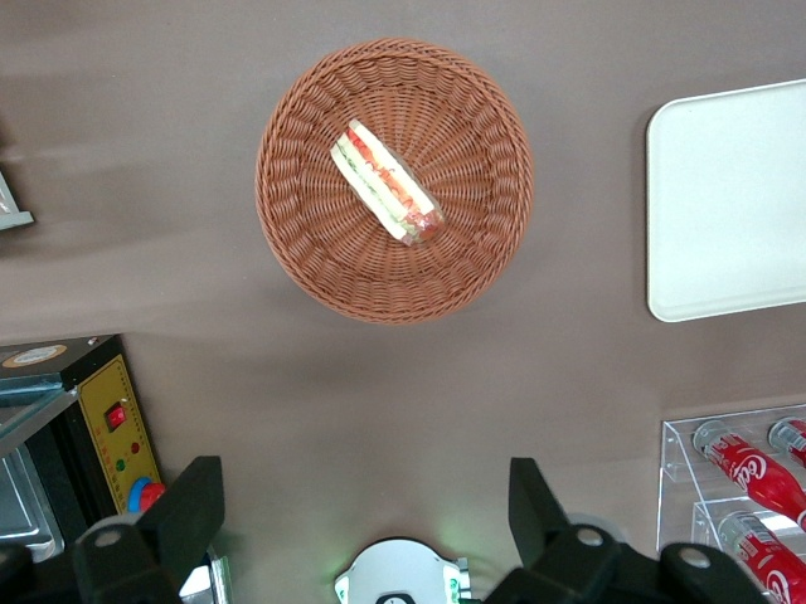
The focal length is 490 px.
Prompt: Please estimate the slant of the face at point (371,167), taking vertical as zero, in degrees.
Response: about 46 deg

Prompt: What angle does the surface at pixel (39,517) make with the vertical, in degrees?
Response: about 80 deg

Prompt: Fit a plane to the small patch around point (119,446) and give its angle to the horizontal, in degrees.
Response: about 88 deg

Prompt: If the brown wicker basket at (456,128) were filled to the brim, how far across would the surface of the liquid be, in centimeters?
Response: about 27.2 cm

